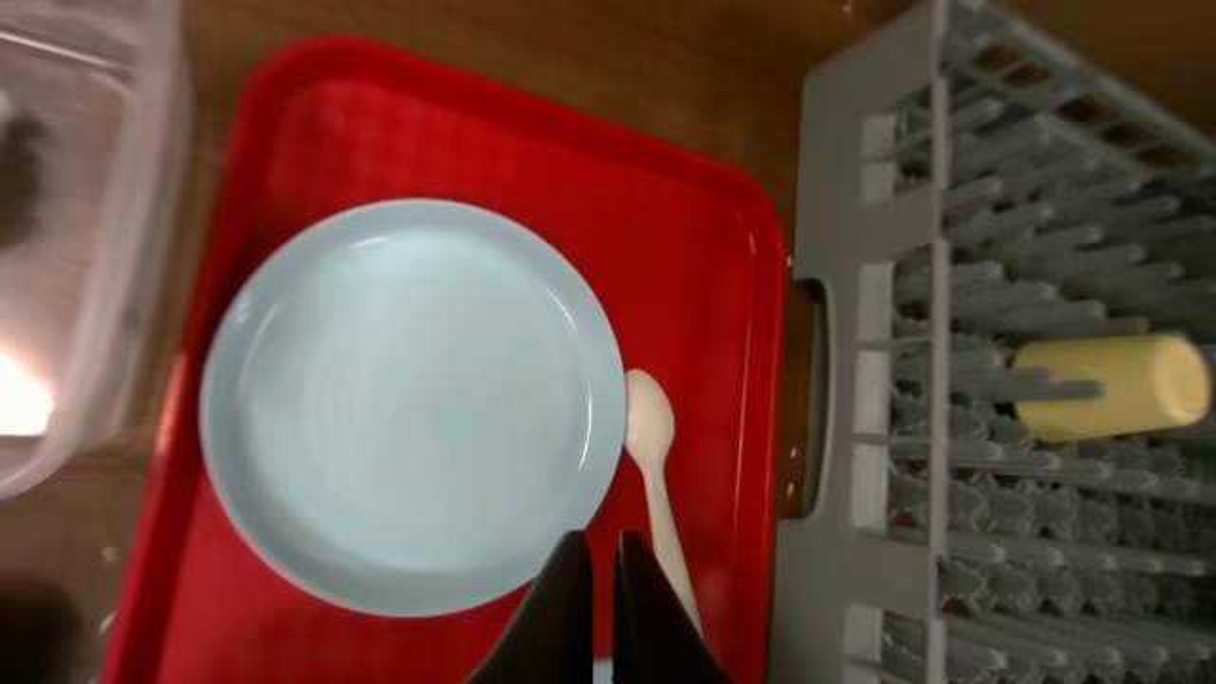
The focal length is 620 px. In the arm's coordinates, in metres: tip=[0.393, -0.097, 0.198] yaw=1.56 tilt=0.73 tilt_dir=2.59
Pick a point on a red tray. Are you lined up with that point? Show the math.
Red tray: pixel (722, 211)
Where the gripper would land if it went straight down: (414, 479)
Error right in the image ≈ 0.177 m
Error up in the image ≈ 0.160 m
Image right, in the arm's axes = (cos(yaw), sin(yaw)) = (cos(1.56), sin(1.56)) = (0.011, 1.000)
Image up, in the arm's axes = (-sin(yaw), cos(yaw)) = (-1.000, 0.011)
Move = error right × image right + error up × image up = 0.177 × (0.011, 1.000) + 0.160 × (-1.000, 0.011) = (-0.158, 0.179) m
Goal = tip + move = (0.393, -0.097) + (-0.158, 0.179) = (0.235, 0.082) m
Length of the move = √((-0.158)² + 0.179²) = 0.239 m
Lined up (within 0.02 m)? 0.239 ≥ 0.02, so no
